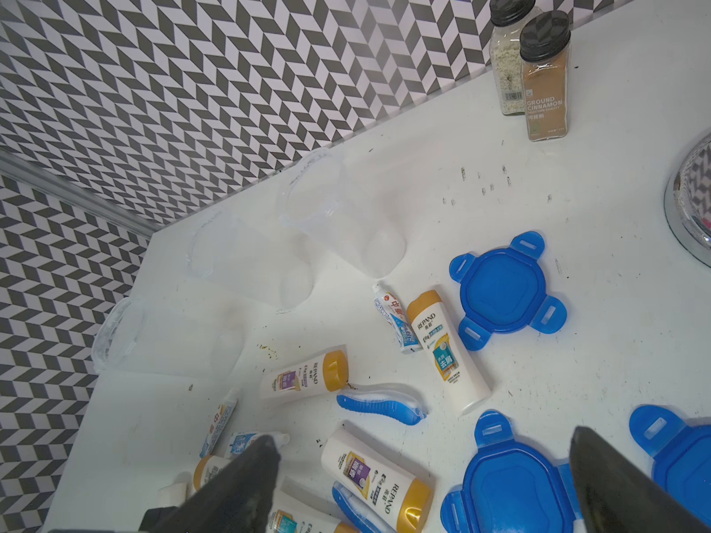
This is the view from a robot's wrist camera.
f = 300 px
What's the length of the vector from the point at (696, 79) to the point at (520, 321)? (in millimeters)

It comes to 300 mm.

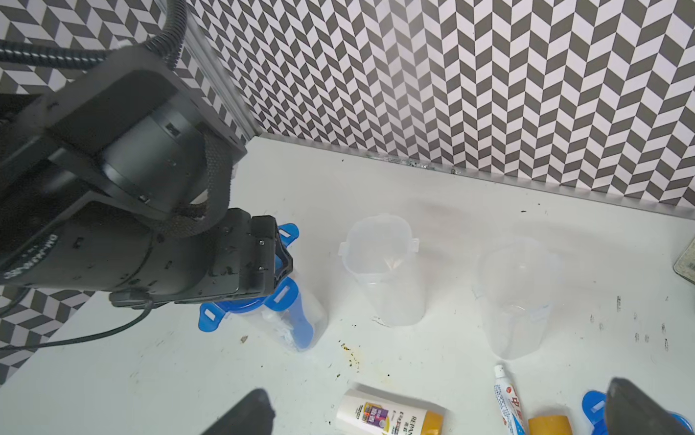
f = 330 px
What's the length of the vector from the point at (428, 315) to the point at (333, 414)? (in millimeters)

It comes to 160 mm.

